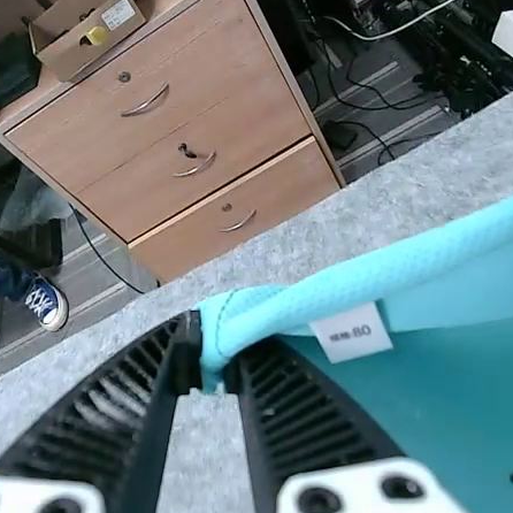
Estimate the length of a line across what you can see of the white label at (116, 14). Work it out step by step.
Real span: about 5.3 cm
Edge pixels: (105, 23), (130, 5)
Span in pixels = sqrt((130 - 105)^2 + (23 - 5)^2) = 31 px
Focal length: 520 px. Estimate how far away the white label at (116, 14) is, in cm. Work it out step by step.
Depth = focal length * real span / span in pixels = 520 * 5.3 / 31 = 88.9 cm
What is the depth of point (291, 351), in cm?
11.5
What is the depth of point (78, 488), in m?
0.072
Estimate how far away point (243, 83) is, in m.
1.012
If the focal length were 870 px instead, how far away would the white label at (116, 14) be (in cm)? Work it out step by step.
Depth = focal length * real span / span in pixels = 870 * 5.3 / 31 = 148.7 cm
